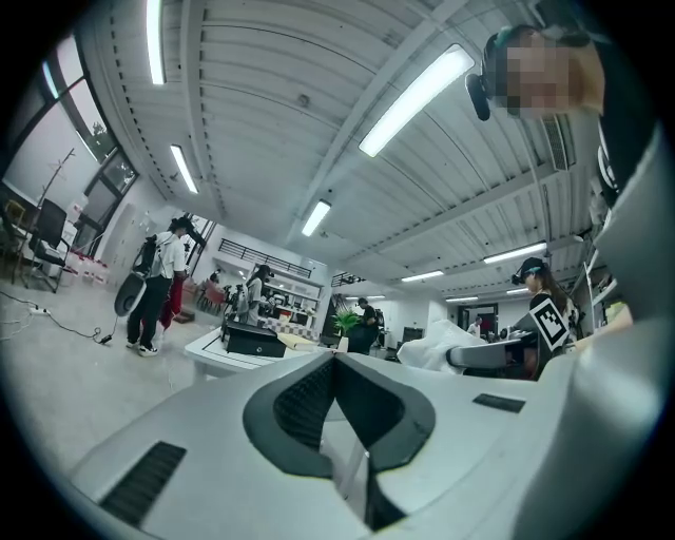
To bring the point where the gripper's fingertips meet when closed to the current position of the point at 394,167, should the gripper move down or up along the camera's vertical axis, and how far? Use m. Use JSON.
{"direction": "up", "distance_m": 1.372}

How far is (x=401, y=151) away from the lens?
157.0 centimetres

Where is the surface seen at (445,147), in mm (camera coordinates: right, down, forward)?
(1207, -1376, 1334)

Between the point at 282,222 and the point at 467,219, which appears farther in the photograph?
the point at 282,222

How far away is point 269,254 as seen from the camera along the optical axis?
5734 mm

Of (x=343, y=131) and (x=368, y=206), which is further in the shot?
(x=368, y=206)

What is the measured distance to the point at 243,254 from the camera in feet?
19.127

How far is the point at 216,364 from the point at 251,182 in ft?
10.283

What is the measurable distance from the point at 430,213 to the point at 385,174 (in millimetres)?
1075

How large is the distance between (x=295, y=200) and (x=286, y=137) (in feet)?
4.170

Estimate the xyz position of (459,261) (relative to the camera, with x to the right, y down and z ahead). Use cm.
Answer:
(306.9, -20.0, 348.9)

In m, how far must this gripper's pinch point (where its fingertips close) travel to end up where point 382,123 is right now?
1.641

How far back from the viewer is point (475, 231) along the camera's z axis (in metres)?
2.414

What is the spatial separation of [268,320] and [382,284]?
12.538 feet

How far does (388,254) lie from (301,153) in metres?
3.119

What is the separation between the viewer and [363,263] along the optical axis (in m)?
4.864

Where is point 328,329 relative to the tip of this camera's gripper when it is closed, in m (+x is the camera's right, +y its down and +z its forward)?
(-0.341, 1.989, 5.039)

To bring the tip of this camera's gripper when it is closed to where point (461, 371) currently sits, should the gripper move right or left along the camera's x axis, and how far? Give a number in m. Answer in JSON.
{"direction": "right", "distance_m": 0.156}

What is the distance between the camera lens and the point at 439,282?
4968 mm

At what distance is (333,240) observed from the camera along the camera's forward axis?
13.393 ft

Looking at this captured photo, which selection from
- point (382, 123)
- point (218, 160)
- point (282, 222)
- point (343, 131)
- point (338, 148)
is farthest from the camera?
point (282, 222)

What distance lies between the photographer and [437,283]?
511.1cm

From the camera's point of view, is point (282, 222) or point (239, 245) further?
point (239, 245)

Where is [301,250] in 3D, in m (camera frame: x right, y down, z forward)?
(-1.139, -0.563, 4.770)

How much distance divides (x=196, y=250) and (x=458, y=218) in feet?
28.956

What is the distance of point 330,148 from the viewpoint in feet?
5.114

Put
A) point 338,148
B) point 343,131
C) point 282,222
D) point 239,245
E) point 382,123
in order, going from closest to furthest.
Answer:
1. point 382,123
2. point 343,131
3. point 338,148
4. point 282,222
5. point 239,245
